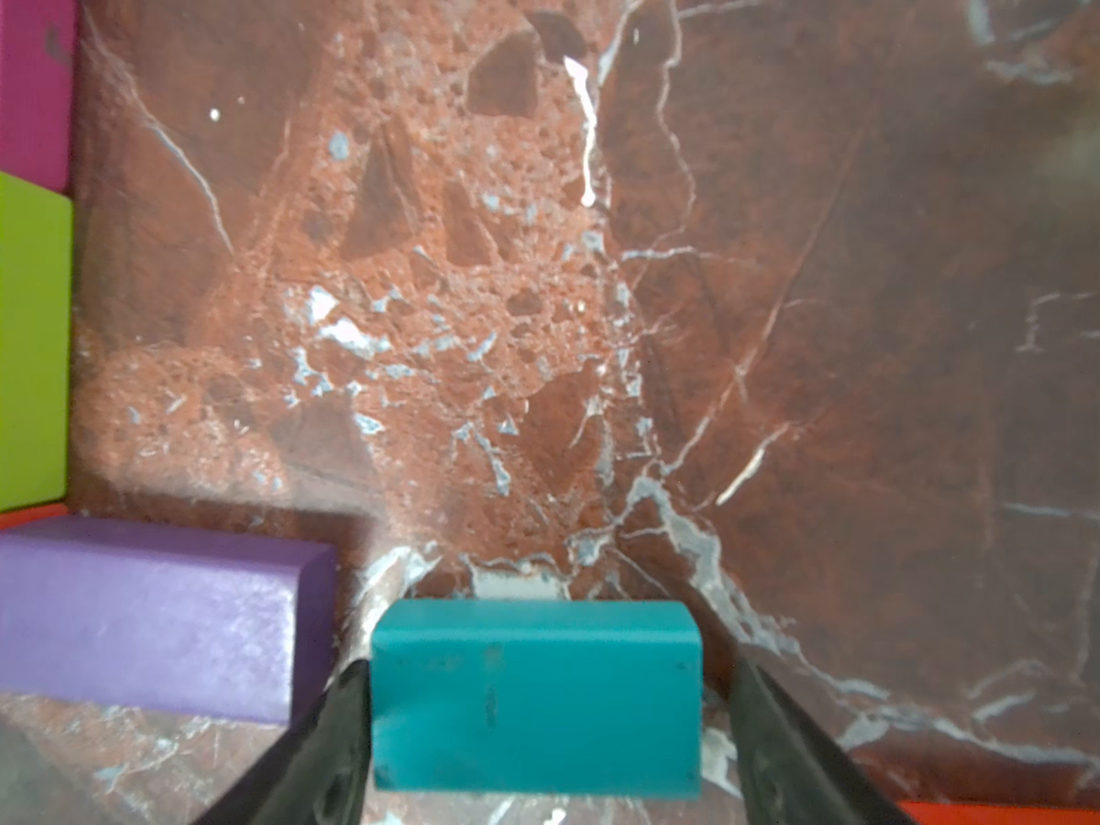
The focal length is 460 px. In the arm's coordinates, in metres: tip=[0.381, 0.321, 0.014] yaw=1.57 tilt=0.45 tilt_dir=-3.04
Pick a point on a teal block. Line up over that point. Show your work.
Teal block: pixel (536, 696)
Where the gripper would land: (553, 679)
Gap right in the picture ≈ -0.003 m
Gap up in the picture ≈ 0.003 m
Picture right, in the arm's axes = (cos(yaw), sin(yaw)) = (cos(1.57), sin(1.57)) = (0.001, 1.000)
Picture up, in the arm's axes = (-sin(yaw), cos(yaw)) = (-1.000, 0.001)
Move = gap right × picture right + gap up × picture up = -0.003 × (0.001, 1.000) + 0.003 × (-1.000, 0.001) = (-0.003, -0.003) m
New position = tip + move = (0.381, 0.321) + (-0.003, -0.003) = (0.378, 0.318) m
Length of the move = √((-0.003)² + (-0.003)²) = 0.004 m
Already lined up (within 0.02 m)? 0.004 < 0.02, so yes
